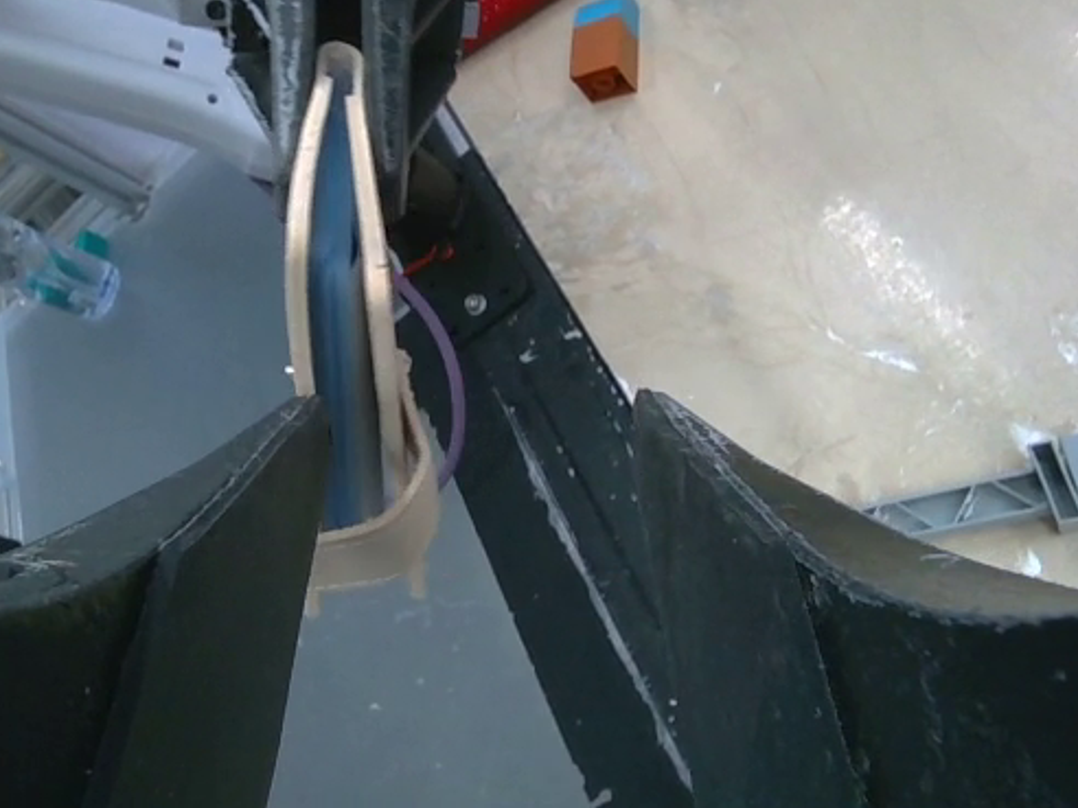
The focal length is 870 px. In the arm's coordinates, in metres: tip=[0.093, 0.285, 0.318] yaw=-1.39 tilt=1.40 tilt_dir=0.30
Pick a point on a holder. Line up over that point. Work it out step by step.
Holder: at (338, 316)
Where the gripper would land: (848, 619)
Error right in the image ~ -0.009 m
Error up in the image ~ 0.010 m
Image right, in the arm's axes = (cos(yaw), sin(yaw)) = (cos(-1.39), sin(-1.39)) = (0.180, -0.984)
Image up, in the arm's axes = (-sin(yaw), cos(yaw)) = (0.984, 0.180)
Move = error right * image right + error up * image up = -0.009 * (0.180, -0.984) + 0.010 * (0.984, 0.180) = (0.008, 0.011) m
Goal = tip + move = (0.093, 0.285) + (0.008, 0.011) = (0.101, 0.296) m
Length of the move = sqrt(0.008**2 + 0.011**2) = 0.014 m
Lined up already (within 0.02 m)? 0.014 < 0.02, so yes
